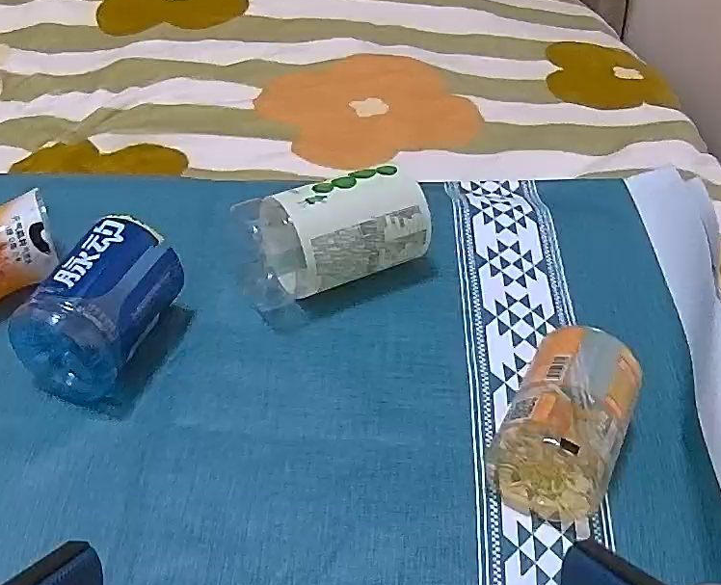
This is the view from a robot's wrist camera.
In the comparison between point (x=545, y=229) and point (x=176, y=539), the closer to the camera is point (x=176, y=539).
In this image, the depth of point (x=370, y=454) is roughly 355 mm.
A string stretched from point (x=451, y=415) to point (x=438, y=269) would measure 111 mm.
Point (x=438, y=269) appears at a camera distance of 452 mm.
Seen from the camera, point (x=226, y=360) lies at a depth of 391 mm.
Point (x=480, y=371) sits 396 mm from the camera.
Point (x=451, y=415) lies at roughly 375 mm from the camera.
